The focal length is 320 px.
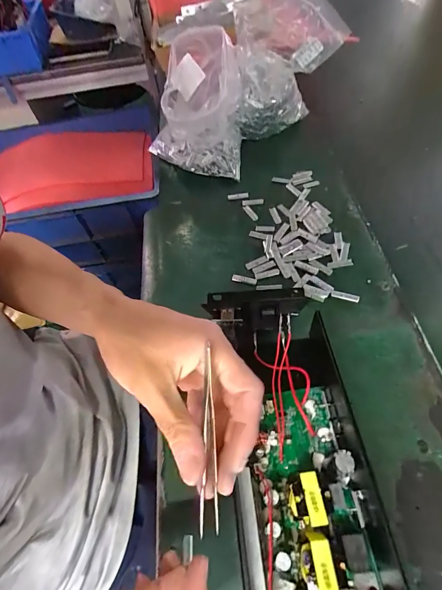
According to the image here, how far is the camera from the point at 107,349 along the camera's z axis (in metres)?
0.210

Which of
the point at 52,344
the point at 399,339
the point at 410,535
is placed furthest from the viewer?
the point at 52,344

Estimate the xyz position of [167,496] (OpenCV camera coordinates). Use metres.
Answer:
(-0.047, 0.178, 0.281)

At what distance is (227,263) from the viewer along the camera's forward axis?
408mm

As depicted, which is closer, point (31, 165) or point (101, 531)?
point (101, 531)

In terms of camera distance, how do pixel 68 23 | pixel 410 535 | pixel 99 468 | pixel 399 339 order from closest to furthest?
1. pixel 410 535
2. pixel 399 339
3. pixel 99 468
4. pixel 68 23

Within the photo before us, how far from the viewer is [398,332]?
333mm

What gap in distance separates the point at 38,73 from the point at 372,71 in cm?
76.7

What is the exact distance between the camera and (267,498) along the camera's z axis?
24.3 centimetres

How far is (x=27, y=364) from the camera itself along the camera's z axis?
319mm

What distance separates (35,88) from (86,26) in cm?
18.0

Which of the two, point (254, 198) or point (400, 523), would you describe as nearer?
point (400, 523)

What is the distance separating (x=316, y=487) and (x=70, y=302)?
0.233 metres

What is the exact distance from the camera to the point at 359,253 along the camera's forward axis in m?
0.390

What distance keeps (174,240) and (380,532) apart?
36.4cm

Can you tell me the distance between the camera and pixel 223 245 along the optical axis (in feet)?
1.378

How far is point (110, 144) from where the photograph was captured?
2.692ft

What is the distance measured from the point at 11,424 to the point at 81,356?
146 millimetres

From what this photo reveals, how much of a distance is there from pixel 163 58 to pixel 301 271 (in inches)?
17.85

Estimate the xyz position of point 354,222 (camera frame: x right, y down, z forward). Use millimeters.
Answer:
(178, -97, 424)

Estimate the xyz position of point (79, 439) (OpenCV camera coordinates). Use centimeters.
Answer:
(-16.1, 16.5, 36.3)

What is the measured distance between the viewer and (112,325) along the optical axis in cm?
21.1

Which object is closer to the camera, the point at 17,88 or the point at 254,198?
the point at 254,198
